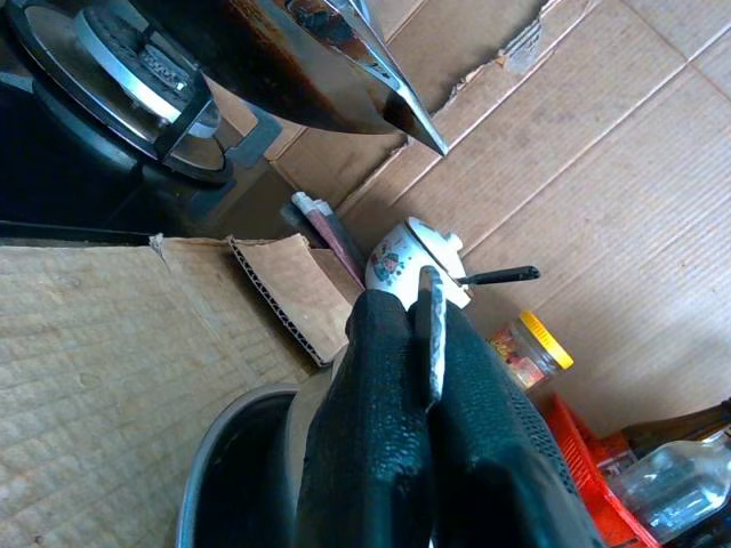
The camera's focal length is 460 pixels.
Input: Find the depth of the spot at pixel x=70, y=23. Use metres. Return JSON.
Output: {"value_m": 0.345}
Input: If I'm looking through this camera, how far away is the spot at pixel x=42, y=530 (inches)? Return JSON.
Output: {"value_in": 4.3}
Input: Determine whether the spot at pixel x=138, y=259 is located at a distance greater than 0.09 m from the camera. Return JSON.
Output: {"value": true}
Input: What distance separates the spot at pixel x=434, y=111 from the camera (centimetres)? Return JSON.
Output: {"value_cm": 58.8}
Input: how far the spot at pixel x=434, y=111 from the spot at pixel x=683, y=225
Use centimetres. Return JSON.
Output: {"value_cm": 31.7}
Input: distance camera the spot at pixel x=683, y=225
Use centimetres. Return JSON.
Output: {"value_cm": 52.2}
